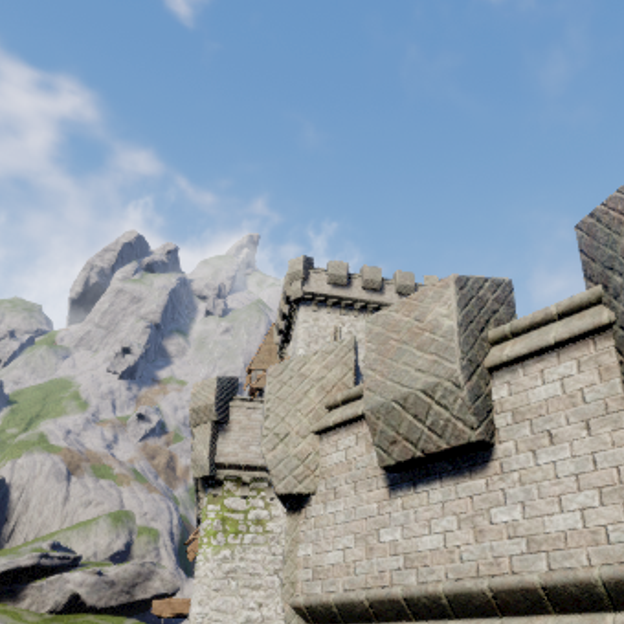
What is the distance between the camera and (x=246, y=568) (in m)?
21.6

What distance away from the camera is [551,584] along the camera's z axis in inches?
175

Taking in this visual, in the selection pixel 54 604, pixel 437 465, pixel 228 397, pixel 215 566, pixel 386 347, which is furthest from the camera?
pixel 54 604

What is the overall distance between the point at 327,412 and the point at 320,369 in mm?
642

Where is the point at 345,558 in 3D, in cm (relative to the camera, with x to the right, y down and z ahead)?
(41, 285, 651)

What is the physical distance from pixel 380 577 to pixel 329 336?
3499 cm

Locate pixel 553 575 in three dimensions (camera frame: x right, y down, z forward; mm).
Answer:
(1999, 2191, 4460)

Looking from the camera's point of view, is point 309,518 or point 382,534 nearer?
point 382,534

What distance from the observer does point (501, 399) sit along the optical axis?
561 cm

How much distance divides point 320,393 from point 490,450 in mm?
3019

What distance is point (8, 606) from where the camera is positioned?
2263 inches

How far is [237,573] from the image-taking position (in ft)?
70.3

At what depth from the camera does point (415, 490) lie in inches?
238

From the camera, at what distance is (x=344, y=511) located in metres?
6.82

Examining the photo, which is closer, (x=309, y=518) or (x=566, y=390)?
(x=566, y=390)

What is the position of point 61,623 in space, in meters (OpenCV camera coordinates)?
(-22.79, 29.12, 55.68)

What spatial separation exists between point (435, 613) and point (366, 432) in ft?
7.42

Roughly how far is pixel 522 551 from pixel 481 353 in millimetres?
1991

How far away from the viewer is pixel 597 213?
212 inches

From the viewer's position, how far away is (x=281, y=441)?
25.4 feet

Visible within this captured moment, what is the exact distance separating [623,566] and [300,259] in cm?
3917

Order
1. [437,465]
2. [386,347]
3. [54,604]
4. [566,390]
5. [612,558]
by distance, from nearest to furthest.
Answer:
[612,558]
[566,390]
[437,465]
[386,347]
[54,604]

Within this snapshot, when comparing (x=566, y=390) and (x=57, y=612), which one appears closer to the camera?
(x=566, y=390)
